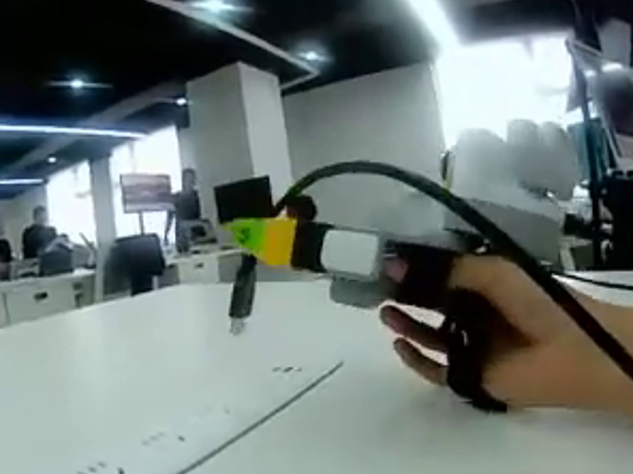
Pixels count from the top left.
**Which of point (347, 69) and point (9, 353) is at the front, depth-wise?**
Point (9, 353).

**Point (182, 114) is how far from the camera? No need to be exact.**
19 feet.

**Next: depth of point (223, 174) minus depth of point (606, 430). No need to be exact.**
14 feet.

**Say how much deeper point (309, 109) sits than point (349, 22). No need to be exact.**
5 feet.

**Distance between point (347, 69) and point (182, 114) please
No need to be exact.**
8 feet.

